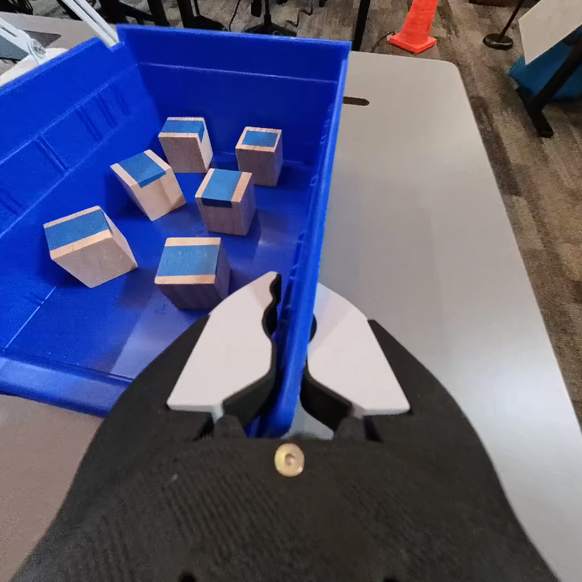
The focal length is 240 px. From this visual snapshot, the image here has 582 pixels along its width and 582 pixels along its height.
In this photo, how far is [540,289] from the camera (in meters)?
1.039

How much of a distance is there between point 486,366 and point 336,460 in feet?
0.675

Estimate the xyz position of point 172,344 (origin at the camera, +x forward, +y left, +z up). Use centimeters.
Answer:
(8.3, 4.0, -1.8)

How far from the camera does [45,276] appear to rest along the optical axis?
0.190m

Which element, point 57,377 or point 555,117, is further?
point 555,117

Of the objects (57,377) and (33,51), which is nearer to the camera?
(57,377)

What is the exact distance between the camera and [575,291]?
1.039 m

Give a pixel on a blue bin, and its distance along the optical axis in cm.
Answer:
(226, 56), 21.9 cm

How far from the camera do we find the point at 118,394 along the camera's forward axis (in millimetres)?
111

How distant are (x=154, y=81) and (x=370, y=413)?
0.338 metres

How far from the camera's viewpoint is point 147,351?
17.8cm

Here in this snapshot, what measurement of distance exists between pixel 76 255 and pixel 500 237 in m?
0.378

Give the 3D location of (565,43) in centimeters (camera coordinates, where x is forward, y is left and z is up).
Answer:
(154.4, -173.8, 156.3)

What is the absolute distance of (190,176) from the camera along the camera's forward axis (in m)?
0.267

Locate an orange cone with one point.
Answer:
(414,28)

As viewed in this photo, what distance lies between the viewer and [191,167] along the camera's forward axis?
0.866 feet

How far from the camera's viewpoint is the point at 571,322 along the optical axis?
3.196ft

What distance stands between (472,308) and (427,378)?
187mm

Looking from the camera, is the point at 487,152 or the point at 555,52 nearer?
the point at 487,152
